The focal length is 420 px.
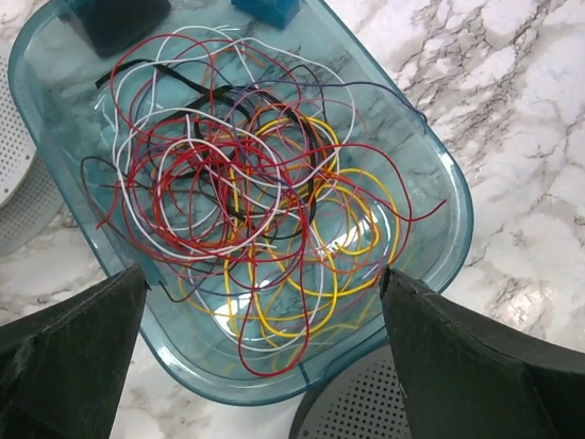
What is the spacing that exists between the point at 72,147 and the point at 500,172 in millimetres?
398

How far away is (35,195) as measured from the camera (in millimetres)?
377

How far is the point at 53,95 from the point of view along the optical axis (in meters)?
0.40

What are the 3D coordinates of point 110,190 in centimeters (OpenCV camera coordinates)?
(-15.4, -2.5, 34.6)

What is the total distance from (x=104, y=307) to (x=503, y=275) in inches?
13.83

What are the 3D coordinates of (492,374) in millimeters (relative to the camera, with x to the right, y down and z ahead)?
(35, 27, 73)

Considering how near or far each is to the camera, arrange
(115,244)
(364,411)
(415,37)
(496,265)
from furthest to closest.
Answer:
(415,37)
(496,265)
(115,244)
(364,411)

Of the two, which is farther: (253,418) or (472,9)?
(472,9)

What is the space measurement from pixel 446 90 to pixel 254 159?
0.674ft

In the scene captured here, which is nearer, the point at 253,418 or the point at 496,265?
the point at 253,418

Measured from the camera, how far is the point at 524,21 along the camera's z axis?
1.460 ft

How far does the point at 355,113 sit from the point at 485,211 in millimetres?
152

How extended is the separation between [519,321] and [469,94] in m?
0.22

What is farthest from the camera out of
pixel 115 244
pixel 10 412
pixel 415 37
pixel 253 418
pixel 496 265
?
pixel 415 37

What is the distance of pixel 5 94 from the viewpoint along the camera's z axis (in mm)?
334

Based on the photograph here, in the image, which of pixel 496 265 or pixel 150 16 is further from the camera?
pixel 150 16

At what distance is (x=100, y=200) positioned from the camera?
0.32 metres

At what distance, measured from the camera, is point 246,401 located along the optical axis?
26.1cm

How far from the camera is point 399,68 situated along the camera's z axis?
0.43 m

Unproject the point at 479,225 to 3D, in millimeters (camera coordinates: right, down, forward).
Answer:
(170, 5, 383)

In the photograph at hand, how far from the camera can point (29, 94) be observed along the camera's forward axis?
1.040 ft

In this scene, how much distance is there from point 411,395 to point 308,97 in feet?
1.12

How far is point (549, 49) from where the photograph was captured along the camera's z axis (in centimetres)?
43.6
